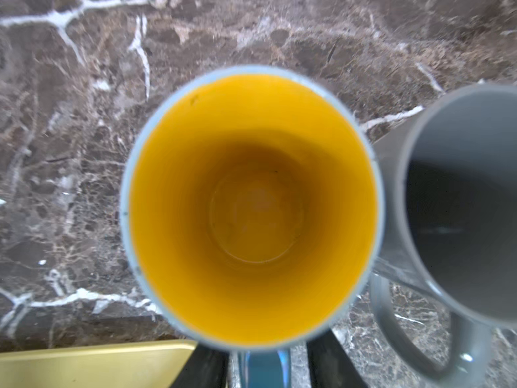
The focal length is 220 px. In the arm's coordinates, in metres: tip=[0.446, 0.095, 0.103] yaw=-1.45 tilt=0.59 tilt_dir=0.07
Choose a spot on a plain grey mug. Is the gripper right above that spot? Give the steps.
Plain grey mug: at (495, 207)
Spot straight below the gripper: (265, 324)
Offset right in the picture ≈ 0.116 m
Offset up in the picture ≈ 0.046 m
Picture right, in the arm's axes = (cos(yaw), sin(yaw)) = (cos(-1.45), sin(-1.45)) = (0.121, -0.993)
Picture up, in the arm's axes = (-sin(yaw), cos(yaw)) = (0.993, 0.121)
Move = offset right × picture right + offset up × picture up = 0.116 × (0.121, -0.993) + 0.046 × (0.993, 0.121) = (0.060, -0.110) m
New position = tip + move = (0.446, 0.095) + (0.060, -0.110) = (0.506, -0.015) m
Length of the move = √(0.060² + (-0.110)²) = 0.125 m
Lined up (within 0.02 m)? 0.125 ≥ 0.02, so no
